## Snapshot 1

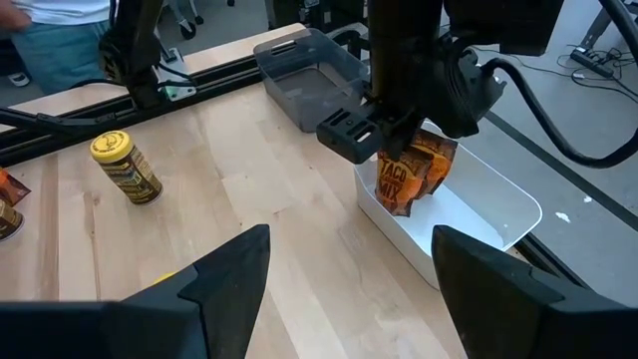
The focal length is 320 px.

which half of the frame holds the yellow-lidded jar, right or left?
left
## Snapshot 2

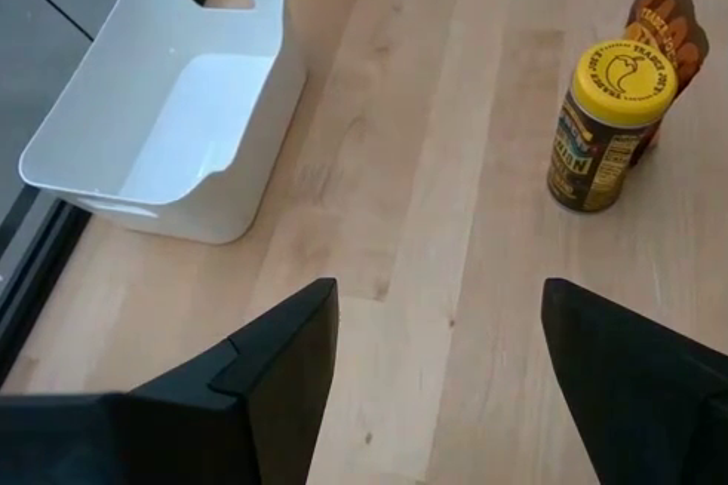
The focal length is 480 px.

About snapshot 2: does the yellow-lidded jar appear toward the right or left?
right
